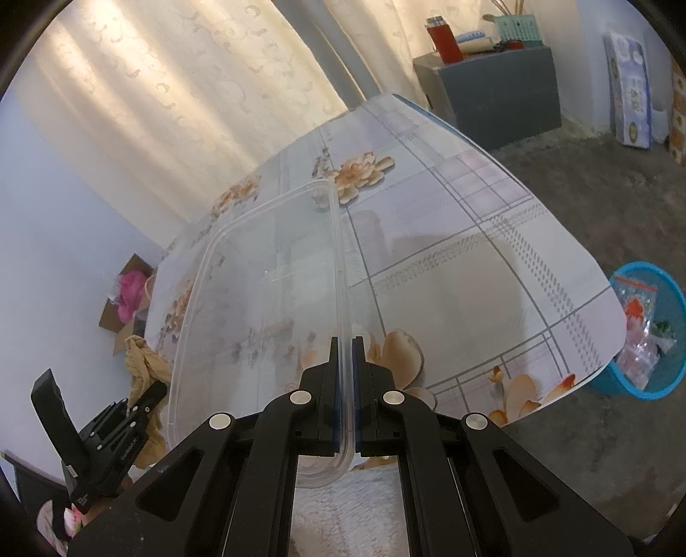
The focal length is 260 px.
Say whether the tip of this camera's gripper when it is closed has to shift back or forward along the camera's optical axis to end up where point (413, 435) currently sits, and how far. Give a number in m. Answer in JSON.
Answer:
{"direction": "back", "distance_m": 0.067}

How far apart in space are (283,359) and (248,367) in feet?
0.14

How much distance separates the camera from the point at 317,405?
80 mm

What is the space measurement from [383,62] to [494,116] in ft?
1.48

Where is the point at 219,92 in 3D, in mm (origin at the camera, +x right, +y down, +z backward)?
(-515, -749, -742)

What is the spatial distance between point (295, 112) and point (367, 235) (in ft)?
3.13

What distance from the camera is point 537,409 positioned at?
0.339 feet

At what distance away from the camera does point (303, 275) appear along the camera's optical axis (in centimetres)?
24.6

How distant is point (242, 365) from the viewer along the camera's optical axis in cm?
22.0

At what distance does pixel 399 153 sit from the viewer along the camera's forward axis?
0.917 ft

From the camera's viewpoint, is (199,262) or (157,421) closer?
(157,421)

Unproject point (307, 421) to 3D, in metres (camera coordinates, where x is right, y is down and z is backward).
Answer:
(-0.013, 0.043, -0.073)

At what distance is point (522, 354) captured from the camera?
4.74 inches

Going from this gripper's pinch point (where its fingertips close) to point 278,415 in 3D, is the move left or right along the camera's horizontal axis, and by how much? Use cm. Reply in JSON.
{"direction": "left", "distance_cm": 2.3}

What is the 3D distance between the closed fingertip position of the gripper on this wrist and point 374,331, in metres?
0.05

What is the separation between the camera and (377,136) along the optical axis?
0.32 meters

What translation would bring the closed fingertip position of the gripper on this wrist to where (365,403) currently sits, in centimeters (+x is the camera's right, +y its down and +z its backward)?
(0.4, 0.3, 4.9)

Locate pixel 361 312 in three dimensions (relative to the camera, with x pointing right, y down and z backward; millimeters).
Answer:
(8, 21, -190)

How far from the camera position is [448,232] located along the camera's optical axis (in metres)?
0.19

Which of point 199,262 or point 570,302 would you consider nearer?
point 570,302

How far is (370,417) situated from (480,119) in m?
1.03

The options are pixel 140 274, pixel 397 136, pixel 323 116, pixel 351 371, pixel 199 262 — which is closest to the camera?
pixel 351 371

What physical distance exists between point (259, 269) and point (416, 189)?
179mm

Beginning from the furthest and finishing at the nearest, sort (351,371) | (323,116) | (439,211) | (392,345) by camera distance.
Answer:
(323,116) → (439,211) → (392,345) → (351,371)

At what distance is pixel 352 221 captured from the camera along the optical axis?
253 millimetres

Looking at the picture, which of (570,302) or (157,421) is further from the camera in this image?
(157,421)

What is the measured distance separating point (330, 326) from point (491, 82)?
0.97 meters
